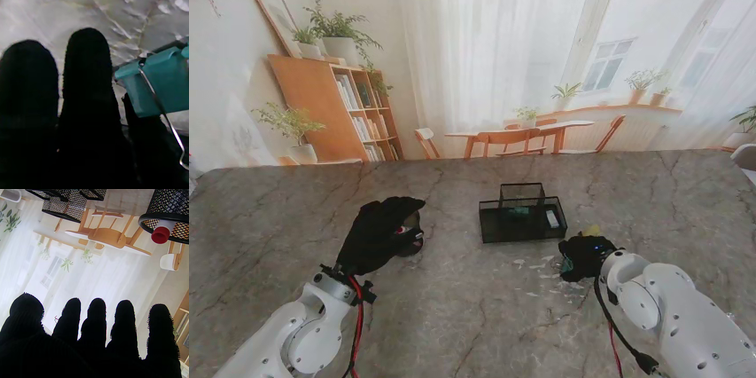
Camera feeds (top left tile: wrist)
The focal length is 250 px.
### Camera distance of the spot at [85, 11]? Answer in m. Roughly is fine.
0.10 metres.

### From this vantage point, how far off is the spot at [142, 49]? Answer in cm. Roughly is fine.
11 centimetres.

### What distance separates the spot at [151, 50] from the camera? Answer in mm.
110 millimetres.

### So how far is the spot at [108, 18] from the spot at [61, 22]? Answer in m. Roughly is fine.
0.02 metres.

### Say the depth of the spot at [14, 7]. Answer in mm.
101 millimetres.

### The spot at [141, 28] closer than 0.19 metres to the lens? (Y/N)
Y.

